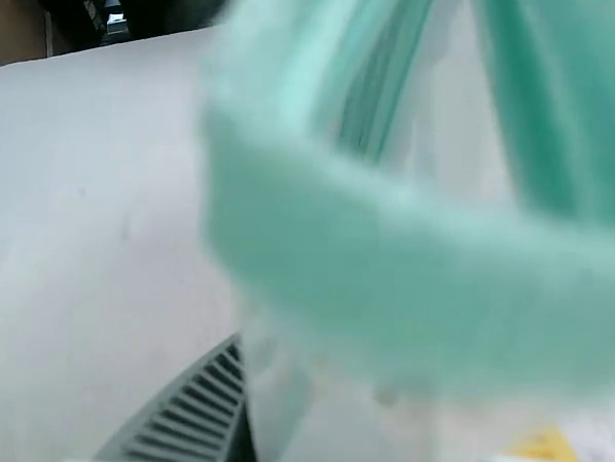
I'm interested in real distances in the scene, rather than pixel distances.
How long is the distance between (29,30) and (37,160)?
0.895 meters

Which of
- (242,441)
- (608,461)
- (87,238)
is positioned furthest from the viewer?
(87,238)

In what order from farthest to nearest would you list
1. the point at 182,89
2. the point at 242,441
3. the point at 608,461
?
the point at 182,89 > the point at 608,461 > the point at 242,441

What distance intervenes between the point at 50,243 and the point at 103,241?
3.2 cm

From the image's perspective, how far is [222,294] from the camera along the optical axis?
25.7cm

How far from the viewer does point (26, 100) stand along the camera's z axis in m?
0.366

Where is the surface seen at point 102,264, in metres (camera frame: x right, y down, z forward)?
(-0.119, 0.020, 0.272)

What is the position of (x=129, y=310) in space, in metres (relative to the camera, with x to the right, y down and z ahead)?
(-0.097, 0.043, 0.254)

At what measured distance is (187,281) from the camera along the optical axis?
26.2 cm

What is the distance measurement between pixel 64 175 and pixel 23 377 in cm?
13.9

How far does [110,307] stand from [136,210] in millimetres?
67

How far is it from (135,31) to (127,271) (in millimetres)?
405

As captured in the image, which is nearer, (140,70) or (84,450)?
(84,450)

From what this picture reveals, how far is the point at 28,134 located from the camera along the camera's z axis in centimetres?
34.2

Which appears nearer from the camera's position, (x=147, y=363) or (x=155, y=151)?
(x=147, y=363)

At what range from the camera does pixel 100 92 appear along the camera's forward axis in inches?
14.45

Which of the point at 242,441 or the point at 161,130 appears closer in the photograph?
the point at 242,441

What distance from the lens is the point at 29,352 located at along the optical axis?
0.242 m

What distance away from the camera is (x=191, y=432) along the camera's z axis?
0.225 ft

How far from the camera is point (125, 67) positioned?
38.4cm

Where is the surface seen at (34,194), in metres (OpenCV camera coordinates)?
(-0.179, -0.024, 0.307)

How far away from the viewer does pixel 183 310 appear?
252 mm

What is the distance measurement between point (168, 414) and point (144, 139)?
0.963 feet
